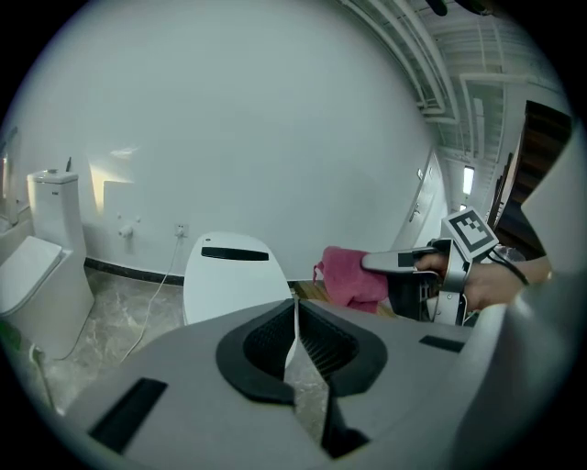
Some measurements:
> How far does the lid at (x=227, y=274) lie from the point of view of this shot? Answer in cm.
The camera is 46.8 cm from the lid at (x=227, y=274).
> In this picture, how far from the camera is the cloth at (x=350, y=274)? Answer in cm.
About 20.2 cm from the camera.
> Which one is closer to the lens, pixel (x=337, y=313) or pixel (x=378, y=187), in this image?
Pixel (x=337, y=313), I think.
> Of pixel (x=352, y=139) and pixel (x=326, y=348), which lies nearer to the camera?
Pretty sure it's pixel (x=326, y=348).
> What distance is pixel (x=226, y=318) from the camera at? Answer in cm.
Somewhere near 6.9 cm.
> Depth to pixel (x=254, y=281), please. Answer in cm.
49.9 cm or so.
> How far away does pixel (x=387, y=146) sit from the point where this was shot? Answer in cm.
The camera is 103.9 cm from pixel (x=387, y=146).
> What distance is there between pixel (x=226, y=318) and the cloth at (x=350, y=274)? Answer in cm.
The distance is about 18.5 cm.
